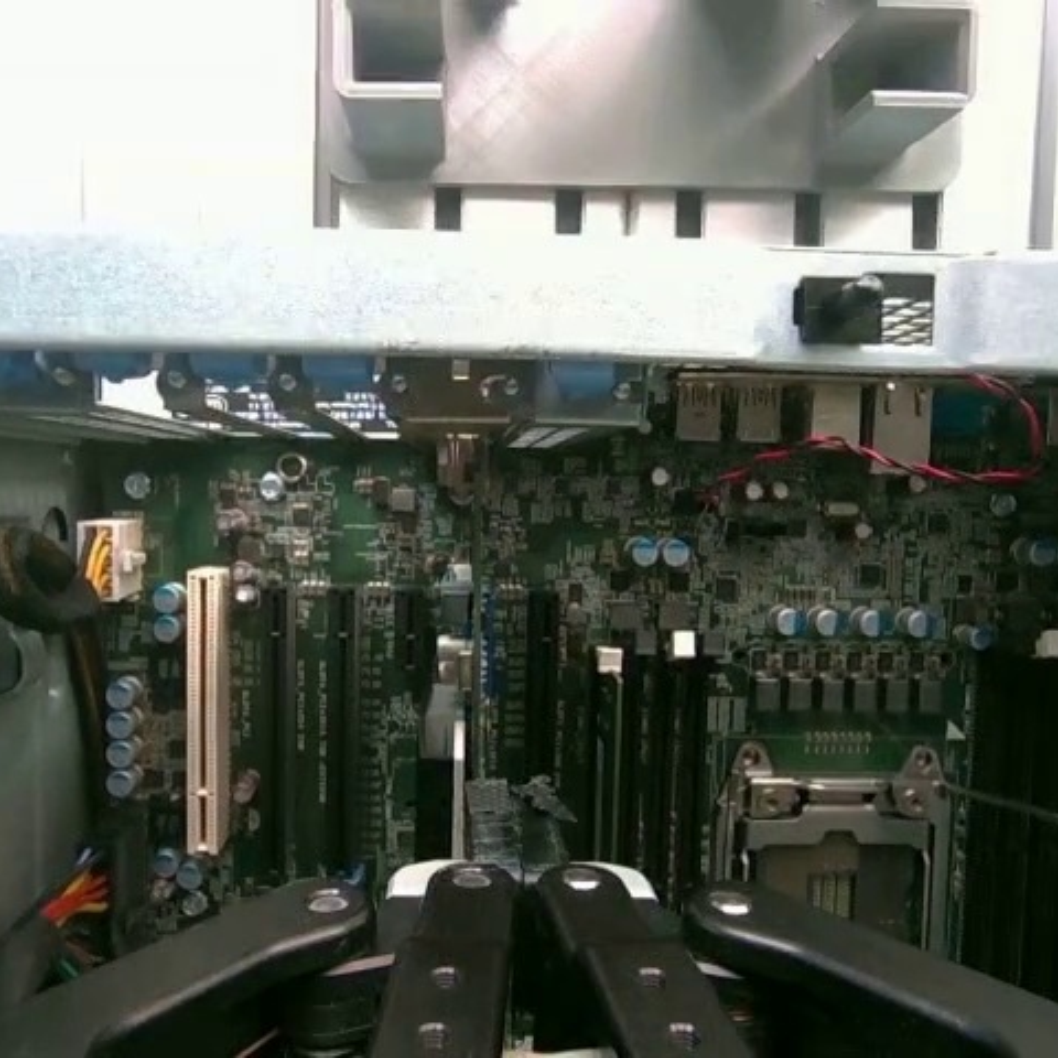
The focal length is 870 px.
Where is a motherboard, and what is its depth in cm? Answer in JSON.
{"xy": [708, 629], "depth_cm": 27.1}
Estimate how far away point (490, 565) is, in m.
0.270
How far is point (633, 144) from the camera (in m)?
0.281
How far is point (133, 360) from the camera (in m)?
0.150
